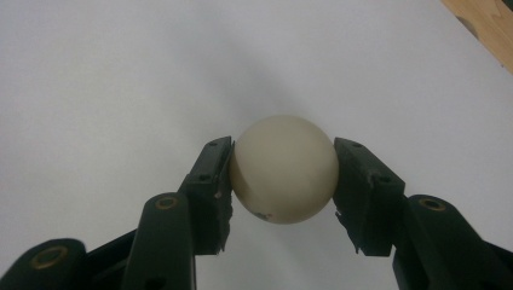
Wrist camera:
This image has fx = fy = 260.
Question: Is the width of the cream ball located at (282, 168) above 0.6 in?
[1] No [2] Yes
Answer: 2

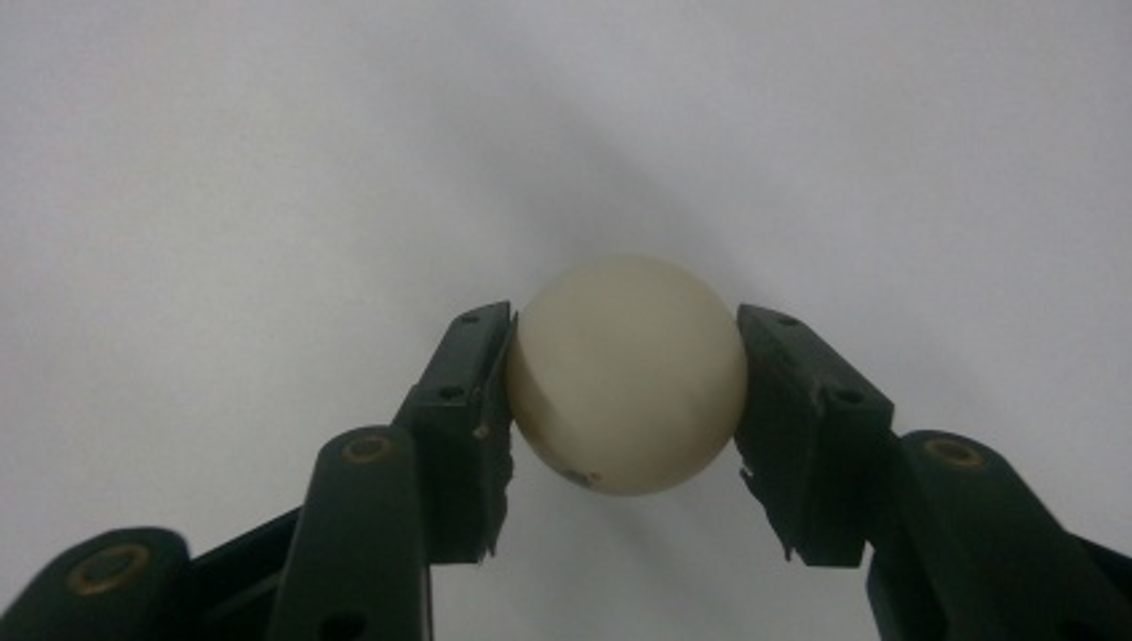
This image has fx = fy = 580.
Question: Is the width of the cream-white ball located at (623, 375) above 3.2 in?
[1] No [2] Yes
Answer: 1

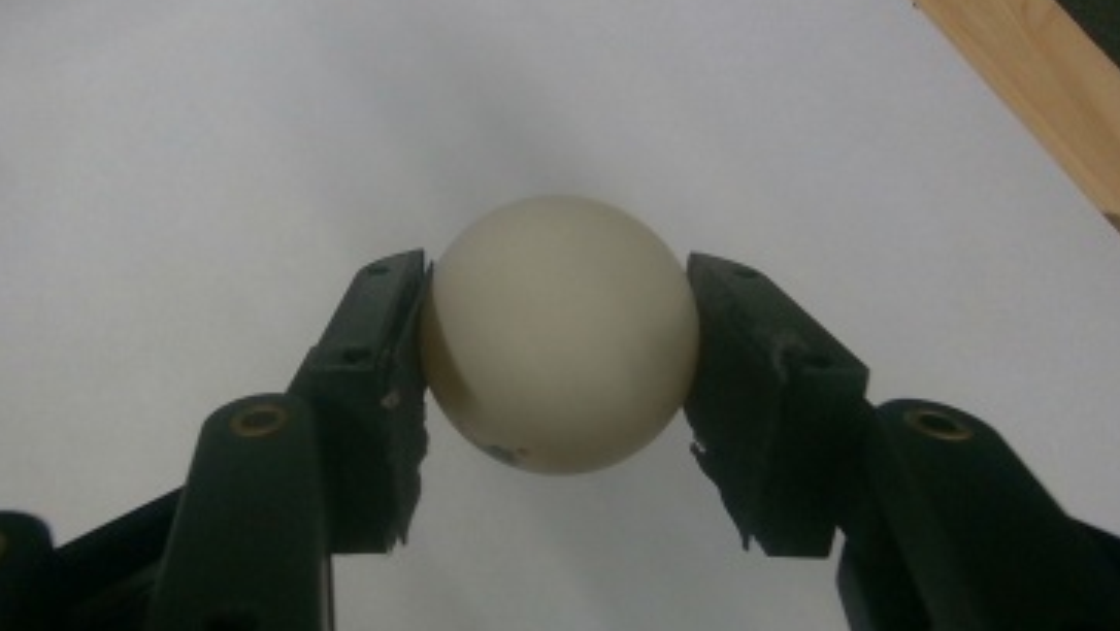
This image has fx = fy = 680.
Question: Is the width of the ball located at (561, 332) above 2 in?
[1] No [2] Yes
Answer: 1

